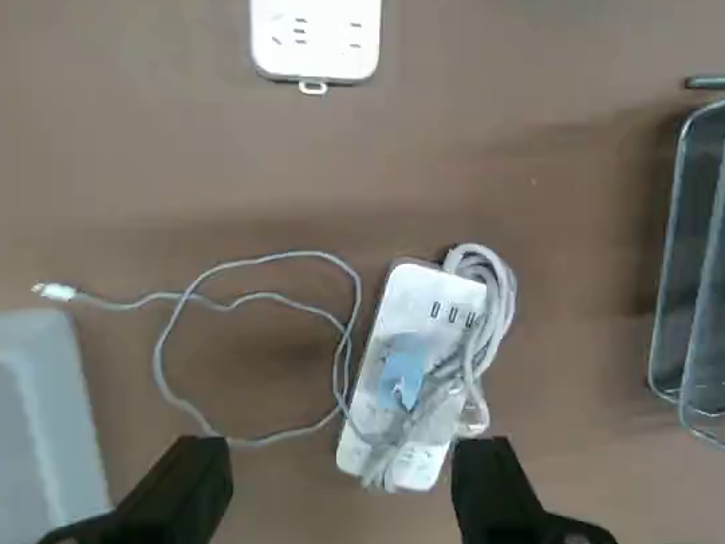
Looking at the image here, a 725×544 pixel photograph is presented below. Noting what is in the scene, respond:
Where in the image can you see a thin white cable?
(249, 294)

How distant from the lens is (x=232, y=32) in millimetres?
340

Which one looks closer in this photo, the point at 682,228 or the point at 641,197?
the point at 682,228

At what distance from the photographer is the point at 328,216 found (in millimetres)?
387

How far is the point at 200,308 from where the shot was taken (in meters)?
0.386

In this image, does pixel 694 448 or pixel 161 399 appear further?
pixel 694 448

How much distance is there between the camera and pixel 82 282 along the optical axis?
0.364m

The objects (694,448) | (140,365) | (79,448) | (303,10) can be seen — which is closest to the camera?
(303,10)

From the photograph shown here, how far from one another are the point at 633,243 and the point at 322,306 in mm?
279

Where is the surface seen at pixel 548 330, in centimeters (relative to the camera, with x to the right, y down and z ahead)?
(16.6, 5.2, 45.6)

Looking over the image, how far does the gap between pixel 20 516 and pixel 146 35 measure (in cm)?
36.8

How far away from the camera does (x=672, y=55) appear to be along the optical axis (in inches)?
16.07

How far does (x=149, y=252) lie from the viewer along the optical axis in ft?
1.207

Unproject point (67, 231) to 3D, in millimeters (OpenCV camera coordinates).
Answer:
(-198, -27, 353)

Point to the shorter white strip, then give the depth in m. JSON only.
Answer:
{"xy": [433, 308], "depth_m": 0.387}

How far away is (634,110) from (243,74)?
0.307 metres

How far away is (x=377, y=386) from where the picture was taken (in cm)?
40.1

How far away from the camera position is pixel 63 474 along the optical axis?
317 mm

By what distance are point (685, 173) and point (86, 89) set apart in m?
0.428
